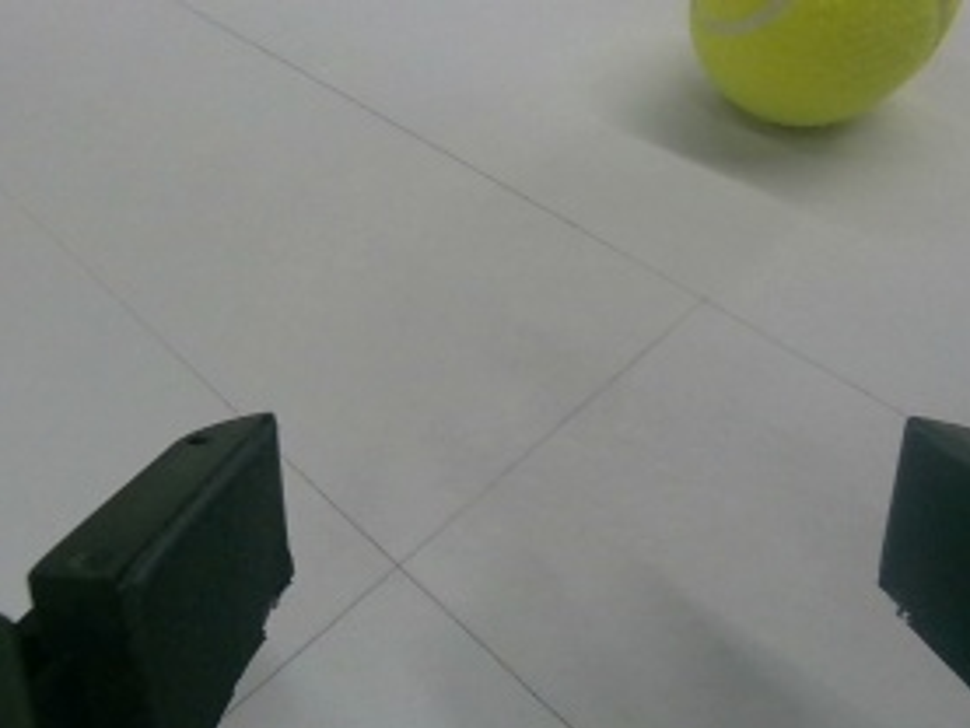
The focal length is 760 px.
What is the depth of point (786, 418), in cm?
15.4
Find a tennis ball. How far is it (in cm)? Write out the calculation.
Position in the image: (807, 61)
Edge pixels: (705, 63), (922, 63)
Span in the image = 922 - 705 = 217 px
Physical span ≈ 5.2 cm
Depth = focal length × physical span / span in the image = 760 × 5.2 / 217 = 18.2 cm
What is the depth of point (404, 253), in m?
0.18
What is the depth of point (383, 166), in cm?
20.7
